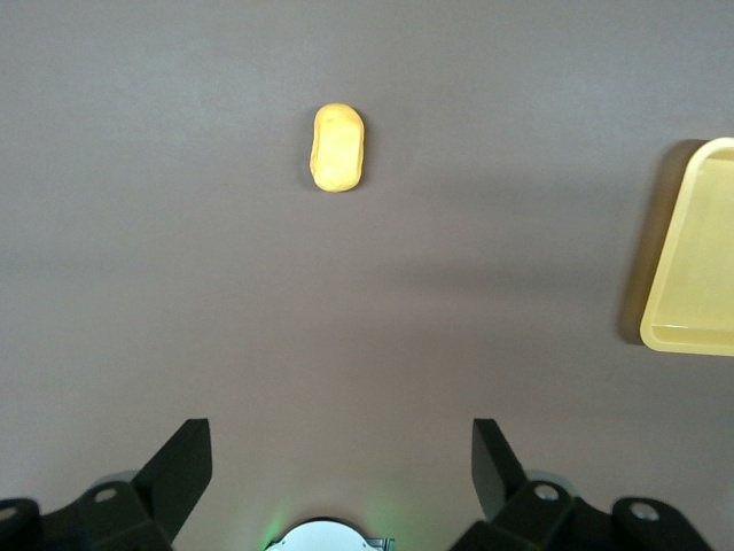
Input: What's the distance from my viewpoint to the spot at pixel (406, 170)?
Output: 0.516 meters
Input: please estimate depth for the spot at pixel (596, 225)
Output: 0.534 meters
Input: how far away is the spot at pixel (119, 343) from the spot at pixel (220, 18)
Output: 0.416 meters
